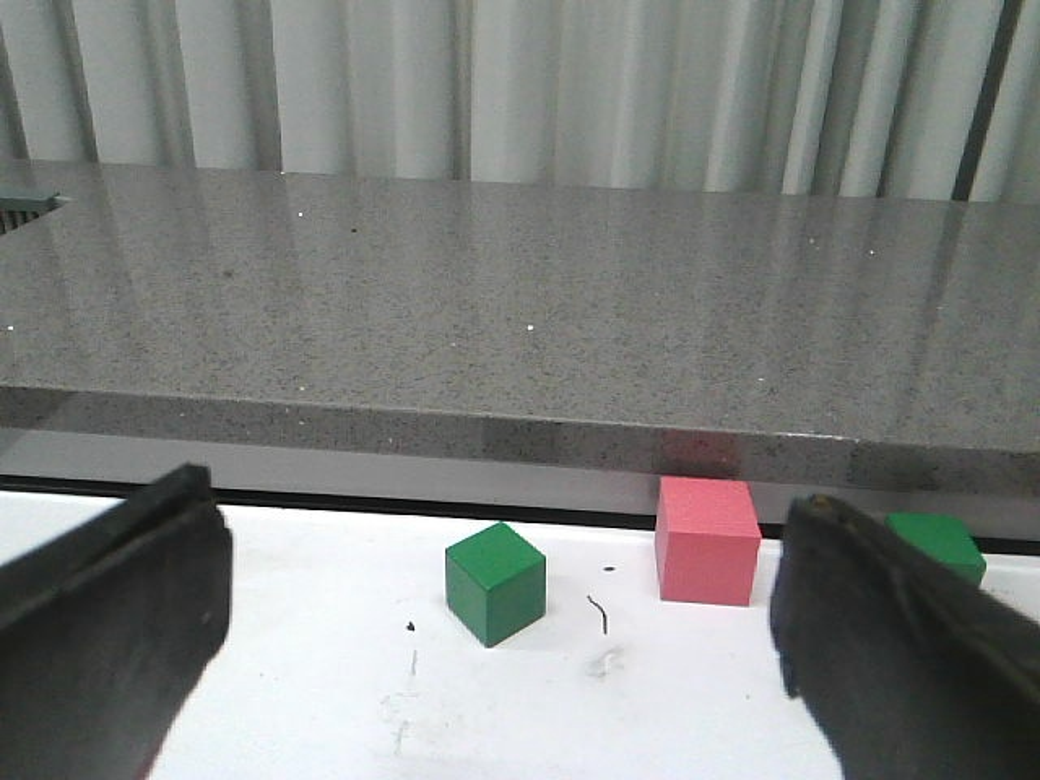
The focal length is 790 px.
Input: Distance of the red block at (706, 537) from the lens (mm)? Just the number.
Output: 519
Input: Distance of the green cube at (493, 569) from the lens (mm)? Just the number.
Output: 502
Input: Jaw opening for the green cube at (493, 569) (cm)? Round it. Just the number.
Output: 7
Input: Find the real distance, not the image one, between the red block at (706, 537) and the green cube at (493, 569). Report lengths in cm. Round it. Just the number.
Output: 14
